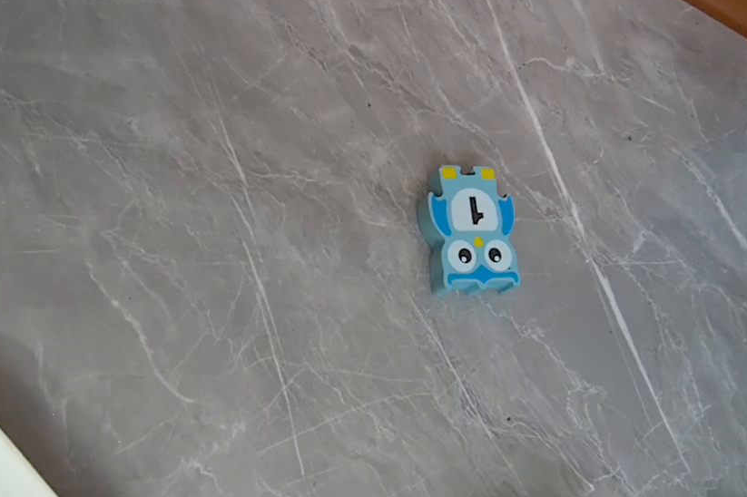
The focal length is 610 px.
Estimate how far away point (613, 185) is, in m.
0.407
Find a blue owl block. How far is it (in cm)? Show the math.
Location: (466, 217)
Edges: (462, 168), (472, 293)
Span in pixels = √((472 − 462)² + (293 − 168)²) = 125 px
Actual span ≈ 6.9 cm
Depth = focal length × actual span / span in pixels = 610 × 6.9 / 125 = 33.7 cm
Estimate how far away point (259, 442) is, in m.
0.307
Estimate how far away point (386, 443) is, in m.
0.325
